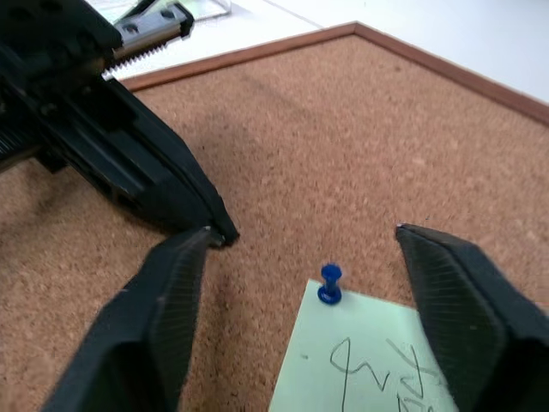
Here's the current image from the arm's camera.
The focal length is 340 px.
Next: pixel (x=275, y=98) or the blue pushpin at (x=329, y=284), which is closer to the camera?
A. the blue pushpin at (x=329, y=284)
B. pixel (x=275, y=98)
A. the blue pushpin at (x=329, y=284)
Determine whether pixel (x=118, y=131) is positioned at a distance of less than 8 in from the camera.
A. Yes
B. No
A. Yes
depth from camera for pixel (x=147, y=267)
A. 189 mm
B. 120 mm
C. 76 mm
C. 76 mm
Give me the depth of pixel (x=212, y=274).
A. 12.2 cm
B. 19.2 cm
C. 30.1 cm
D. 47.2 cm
A. 12.2 cm
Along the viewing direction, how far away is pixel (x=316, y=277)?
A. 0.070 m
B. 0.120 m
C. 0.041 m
B. 0.120 m
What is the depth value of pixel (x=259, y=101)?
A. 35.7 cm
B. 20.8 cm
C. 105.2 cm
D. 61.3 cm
B. 20.8 cm
